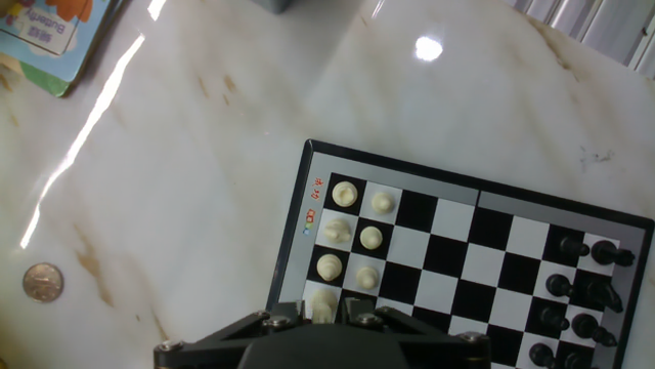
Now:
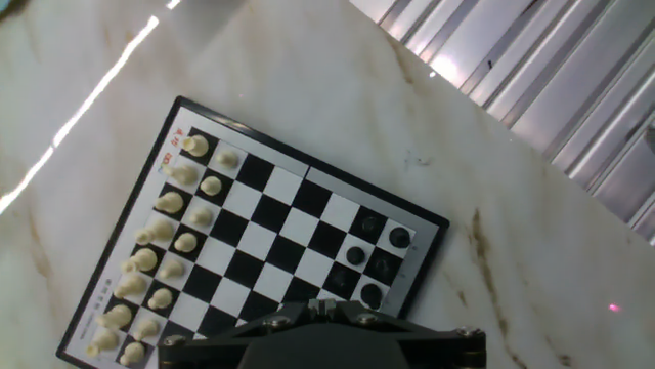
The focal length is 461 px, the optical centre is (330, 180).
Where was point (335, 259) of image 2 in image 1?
[533, 294]
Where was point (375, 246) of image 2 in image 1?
[576, 269]
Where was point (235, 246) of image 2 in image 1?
[412, 303]
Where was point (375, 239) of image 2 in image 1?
[574, 260]
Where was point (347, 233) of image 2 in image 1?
[541, 260]
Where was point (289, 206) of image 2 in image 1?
[465, 243]
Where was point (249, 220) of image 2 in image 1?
[421, 269]
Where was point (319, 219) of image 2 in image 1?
[505, 251]
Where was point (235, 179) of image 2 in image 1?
[395, 224]
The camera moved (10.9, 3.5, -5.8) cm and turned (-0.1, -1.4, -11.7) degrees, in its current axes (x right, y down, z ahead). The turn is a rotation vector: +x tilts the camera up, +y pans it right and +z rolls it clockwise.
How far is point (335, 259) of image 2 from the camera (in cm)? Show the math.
In image 1: (533, 294)
Lens distortion: small
With the camera's turn undone = (533, 294) rotated by (0.1, 1.4, 11.7) degrees = (519, 335)
Parallax in x = 519 - 335 = 184 px
Pixels from centre = 519 - 330 = 189 px
Depth = (focal length · move right - pixels from centre · move ahead) / parallax = (461 · 10.9 - 189 · (-5.8)) / 184 = (5024.9 - (-1096.2)) / 184 = 6121.1 / 184 = 33.3 cm
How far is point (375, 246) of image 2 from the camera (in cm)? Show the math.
In image 1: (576, 269)
Lens distortion: small
With the camera's turn undone = (576, 269) rotated by (0.1, 1.4, 11.7) degrees = (567, 319)
Parallax in x = 567 - 375 = 192 px
Pixels from centre = 567 - 330 = 237 px
Depth = (focal length · move right - pixels from centre · move ahead) / parallax = (461 · 10.9 - 237 · (-5.8)) / 192 = (5024.9 - (-1374.6)) / 192 = 6399.5 / 192 = 33.3 cm
